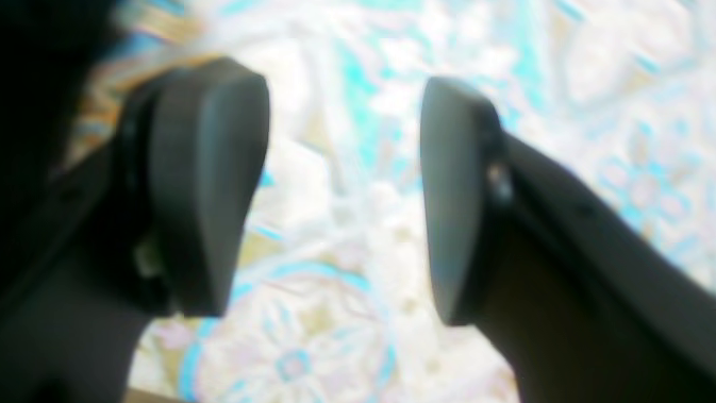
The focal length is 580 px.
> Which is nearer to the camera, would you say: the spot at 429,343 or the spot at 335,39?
The spot at 335,39.
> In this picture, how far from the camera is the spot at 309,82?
About 21.1 cm.
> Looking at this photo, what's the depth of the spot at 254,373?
About 23.7 cm.
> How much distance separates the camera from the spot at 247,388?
About 23.8 cm.
